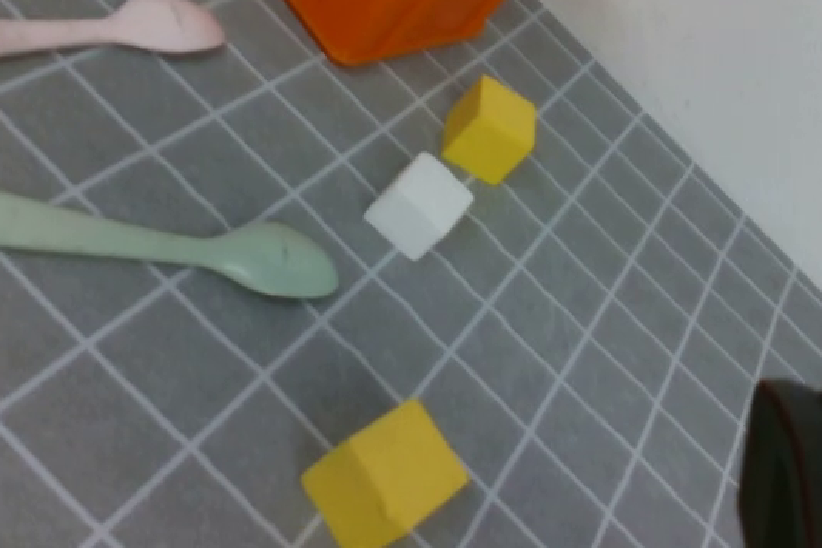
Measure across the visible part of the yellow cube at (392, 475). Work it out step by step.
Physical size ≈ 4.8 cm
Edges: (326, 520), (445, 440)
Size in pixels = √((445 − 326)² + (520 − 440)²) = 143 px
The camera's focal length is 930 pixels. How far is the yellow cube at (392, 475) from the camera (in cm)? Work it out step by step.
Depth = focal length × physical size ÷ size in pixels = 930 × 4.8 ÷ 143 = 31.2 cm
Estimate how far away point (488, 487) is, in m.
0.375
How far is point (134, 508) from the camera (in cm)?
29.0
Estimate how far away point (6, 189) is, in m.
0.329
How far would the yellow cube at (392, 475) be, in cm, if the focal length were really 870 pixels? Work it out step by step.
Depth = focal length × physical size ÷ size in pixels = 870 × 4.8 ÷ 143 = 29.2 cm
